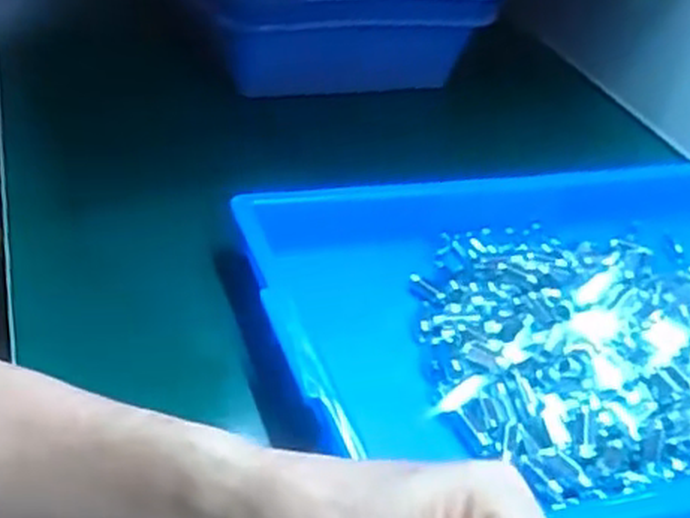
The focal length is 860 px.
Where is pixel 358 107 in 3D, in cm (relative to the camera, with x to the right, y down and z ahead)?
(1.2, -13.8, 81.2)

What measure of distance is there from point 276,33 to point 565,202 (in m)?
0.272

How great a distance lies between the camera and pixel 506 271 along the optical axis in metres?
0.568

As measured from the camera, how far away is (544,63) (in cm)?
82.1

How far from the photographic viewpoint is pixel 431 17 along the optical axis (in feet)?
2.510

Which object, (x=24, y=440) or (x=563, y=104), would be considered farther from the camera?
(x=563, y=104)

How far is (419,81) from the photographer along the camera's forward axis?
0.819 meters

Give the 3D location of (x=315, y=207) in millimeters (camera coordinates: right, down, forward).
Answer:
(-20, -32, 565)

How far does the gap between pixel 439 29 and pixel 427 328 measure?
35.7 cm

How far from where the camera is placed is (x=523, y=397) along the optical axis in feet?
1.547

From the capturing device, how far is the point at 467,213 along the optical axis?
601mm

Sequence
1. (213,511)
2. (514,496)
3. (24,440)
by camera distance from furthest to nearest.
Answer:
(24,440) → (213,511) → (514,496)

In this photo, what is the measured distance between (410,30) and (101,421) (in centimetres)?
53.7

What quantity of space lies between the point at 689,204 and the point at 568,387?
0.254 meters

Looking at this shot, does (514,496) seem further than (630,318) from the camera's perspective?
No

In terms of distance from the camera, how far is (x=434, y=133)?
839mm

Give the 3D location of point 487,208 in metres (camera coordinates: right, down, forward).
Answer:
(0.099, -0.033, 0.608)

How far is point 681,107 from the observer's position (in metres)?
0.796

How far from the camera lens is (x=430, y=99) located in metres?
0.829

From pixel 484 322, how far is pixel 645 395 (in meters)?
0.099

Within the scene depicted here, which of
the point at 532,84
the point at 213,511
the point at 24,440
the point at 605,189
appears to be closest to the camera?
the point at 213,511

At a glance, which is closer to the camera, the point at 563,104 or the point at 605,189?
the point at 605,189
